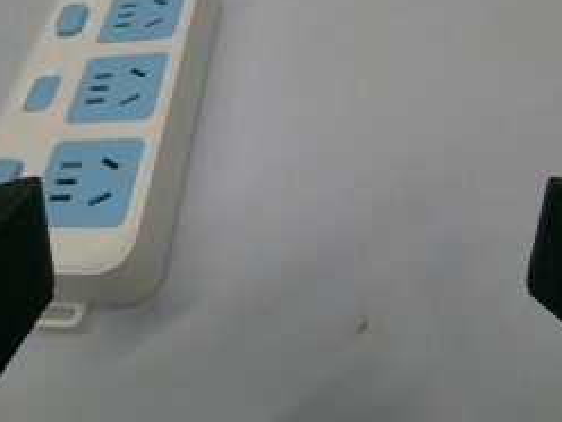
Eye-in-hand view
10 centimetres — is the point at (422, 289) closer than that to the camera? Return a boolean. False
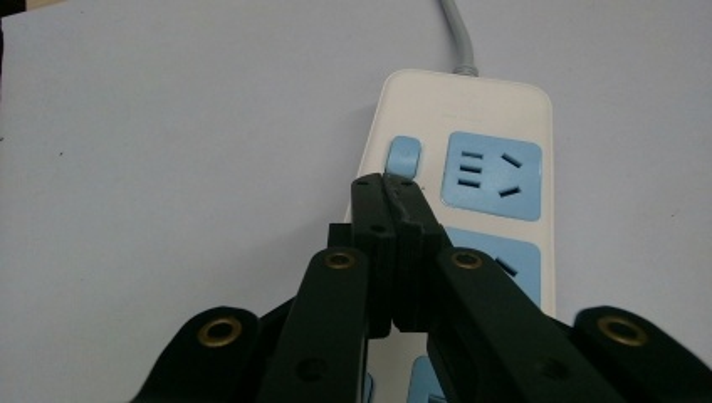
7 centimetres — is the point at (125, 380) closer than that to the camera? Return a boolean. False
